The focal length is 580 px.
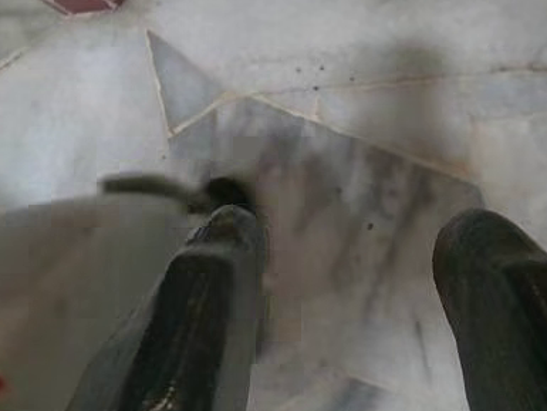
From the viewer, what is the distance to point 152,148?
0.658m

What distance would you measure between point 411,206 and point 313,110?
0.155 m

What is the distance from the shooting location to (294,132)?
646 mm

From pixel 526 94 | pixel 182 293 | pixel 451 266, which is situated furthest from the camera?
pixel 526 94

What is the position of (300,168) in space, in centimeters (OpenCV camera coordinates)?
(3.1, -4.2, 64.9)

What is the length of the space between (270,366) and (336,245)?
0.522ft

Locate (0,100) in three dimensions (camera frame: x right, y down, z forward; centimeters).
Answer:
(-30.9, -12.0, 66.8)

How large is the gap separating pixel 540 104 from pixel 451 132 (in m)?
0.104

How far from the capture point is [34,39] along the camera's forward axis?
2.157 ft

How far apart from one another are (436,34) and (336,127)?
15.0 centimetres

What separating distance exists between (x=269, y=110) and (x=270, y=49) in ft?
0.222

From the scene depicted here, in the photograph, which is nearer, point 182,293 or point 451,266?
point 182,293

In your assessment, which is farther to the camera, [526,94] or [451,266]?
[526,94]

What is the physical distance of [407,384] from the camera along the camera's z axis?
65.6 centimetres

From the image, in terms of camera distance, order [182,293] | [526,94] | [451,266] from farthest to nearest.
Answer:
[526,94], [451,266], [182,293]

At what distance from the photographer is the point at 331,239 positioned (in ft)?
2.138

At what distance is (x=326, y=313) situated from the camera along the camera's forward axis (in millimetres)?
658

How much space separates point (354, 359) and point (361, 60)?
33.8cm

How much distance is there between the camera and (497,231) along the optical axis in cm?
8.5

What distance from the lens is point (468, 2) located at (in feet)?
2.034

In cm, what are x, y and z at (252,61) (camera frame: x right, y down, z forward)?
(-2.3, -16.0, 64.3)

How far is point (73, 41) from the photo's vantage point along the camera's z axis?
654 mm
